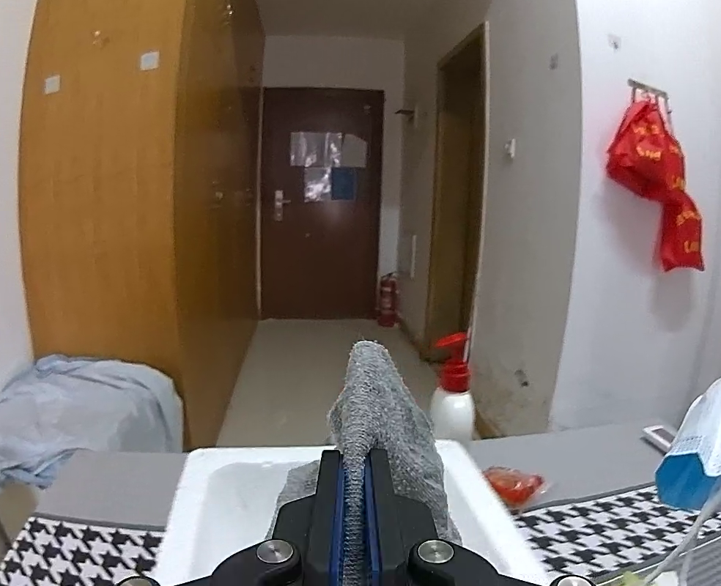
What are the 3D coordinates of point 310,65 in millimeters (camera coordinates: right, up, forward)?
(-426, 2014, 3603)

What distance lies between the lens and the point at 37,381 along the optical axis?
1178mm

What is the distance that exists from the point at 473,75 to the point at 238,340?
2.139 meters

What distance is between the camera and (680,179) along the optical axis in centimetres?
123.7

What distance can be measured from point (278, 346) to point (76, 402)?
218.1 centimetres

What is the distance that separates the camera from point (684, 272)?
56.48 inches

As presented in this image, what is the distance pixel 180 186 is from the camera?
136.7cm

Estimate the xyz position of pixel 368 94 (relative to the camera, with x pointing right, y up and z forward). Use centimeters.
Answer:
(7.9, 175.5, 370.4)

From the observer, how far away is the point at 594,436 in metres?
0.605

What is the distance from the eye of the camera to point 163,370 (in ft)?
4.553

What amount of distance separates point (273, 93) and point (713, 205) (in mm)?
3368

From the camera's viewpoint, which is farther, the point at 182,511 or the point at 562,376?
the point at 562,376

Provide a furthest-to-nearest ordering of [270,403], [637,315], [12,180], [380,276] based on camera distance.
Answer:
[380,276] > [270,403] > [637,315] > [12,180]

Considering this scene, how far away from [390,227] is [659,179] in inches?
111.42

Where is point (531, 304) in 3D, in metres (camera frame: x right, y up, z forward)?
(0.662, -0.033, 1.665)

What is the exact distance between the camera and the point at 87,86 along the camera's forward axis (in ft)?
3.810

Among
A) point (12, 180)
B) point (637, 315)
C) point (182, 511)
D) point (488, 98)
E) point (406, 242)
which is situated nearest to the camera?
point (182, 511)

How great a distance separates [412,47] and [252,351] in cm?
277.1

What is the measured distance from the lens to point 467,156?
2.724 metres

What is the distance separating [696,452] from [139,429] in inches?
51.11

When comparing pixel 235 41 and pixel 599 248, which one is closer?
pixel 599 248

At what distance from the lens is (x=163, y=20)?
3.788ft

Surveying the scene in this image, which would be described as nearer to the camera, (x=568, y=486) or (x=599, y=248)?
(x=568, y=486)
